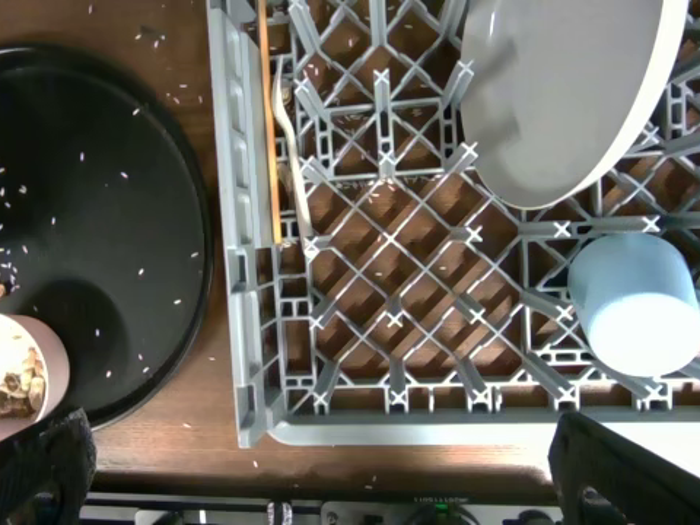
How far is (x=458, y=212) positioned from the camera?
39.9 cm

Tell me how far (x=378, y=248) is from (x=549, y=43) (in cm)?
18.9

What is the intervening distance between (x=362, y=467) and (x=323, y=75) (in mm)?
344

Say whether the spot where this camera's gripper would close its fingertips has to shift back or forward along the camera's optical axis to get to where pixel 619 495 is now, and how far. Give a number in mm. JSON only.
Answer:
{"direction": "back", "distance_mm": 17}

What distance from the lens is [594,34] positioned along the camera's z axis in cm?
25.8

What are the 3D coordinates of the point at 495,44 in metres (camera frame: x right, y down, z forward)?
(0.107, -0.163, 0.359)

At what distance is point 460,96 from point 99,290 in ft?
1.18

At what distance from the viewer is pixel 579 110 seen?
0.879ft

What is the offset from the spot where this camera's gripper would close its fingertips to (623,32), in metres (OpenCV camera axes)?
(0.137, -0.144, 0.138)

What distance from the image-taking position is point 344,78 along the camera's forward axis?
388 mm

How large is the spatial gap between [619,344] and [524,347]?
0.10m

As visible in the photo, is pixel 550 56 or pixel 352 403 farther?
pixel 352 403

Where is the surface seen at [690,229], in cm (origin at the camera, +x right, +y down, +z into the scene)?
(25.9, -2.5, 37.8)

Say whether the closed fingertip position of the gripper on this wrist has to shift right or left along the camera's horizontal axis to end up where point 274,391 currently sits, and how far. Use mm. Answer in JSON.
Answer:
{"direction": "left", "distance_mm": 57}

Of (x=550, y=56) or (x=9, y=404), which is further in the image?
(x=9, y=404)

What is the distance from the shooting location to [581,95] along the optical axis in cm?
26.7

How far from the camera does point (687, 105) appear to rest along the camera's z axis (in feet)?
1.24

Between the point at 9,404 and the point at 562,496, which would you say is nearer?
the point at 562,496

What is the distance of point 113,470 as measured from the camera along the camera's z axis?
1.465ft

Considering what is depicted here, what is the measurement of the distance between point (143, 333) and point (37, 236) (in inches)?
5.57

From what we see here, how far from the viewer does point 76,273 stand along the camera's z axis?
0.43 m

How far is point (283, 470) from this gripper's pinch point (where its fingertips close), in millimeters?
376

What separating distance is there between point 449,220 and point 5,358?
1.421 ft

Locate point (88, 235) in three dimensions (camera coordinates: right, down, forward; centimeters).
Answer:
(-24.7, -2.5, 42.7)

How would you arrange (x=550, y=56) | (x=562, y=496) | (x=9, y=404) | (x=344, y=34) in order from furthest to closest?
(x=9, y=404) > (x=344, y=34) > (x=550, y=56) > (x=562, y=496)

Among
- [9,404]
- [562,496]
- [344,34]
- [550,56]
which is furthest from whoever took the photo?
[9,404]

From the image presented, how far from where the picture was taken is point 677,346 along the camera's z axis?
0.29m
